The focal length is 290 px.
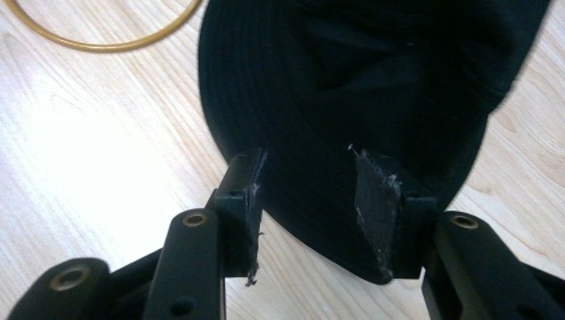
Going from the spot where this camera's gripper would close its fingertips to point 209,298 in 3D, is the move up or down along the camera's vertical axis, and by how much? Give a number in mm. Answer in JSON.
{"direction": "down", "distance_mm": 17}

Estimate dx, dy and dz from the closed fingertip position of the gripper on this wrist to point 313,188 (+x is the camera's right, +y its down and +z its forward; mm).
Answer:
(13, 14, 90)

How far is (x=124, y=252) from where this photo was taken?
196 mm

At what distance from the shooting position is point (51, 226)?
0.637ft

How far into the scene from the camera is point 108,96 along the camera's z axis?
216 mm

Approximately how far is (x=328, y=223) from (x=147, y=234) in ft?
0.416

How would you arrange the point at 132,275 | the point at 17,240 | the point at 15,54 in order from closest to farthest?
1. the point at 132,275
2. the point at 17,240
3. the point at 15,54

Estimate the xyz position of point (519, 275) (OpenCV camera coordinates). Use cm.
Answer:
(4.3, 2.1, 5.2)

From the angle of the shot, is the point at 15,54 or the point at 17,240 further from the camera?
the point at 15,54

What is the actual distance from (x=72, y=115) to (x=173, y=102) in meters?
0.072

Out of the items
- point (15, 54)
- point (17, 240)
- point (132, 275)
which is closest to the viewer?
point (132, 275)

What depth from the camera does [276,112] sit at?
0.203 meters

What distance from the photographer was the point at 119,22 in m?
0.229

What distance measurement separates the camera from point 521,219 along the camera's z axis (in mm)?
238

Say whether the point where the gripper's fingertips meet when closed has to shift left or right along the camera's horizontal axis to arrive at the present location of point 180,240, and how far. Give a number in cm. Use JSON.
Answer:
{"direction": "left", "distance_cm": 3.1}

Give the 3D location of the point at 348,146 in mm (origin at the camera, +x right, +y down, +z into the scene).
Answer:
(44, -9, 194)

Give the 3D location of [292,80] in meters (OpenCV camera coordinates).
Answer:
(0.007, -0.054, 0.198)

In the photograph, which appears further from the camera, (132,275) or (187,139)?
(187,139)

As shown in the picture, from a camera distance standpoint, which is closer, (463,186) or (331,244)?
(331,244)

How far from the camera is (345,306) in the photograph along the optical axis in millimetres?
207

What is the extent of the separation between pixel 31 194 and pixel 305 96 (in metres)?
0.199

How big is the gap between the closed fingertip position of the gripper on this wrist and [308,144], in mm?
90

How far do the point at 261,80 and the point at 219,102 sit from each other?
0.037m

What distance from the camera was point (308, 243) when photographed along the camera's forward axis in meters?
0.208

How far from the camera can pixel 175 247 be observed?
6.0 cm

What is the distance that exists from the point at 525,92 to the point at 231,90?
10.48 inches

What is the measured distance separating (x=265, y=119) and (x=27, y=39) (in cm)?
19.1
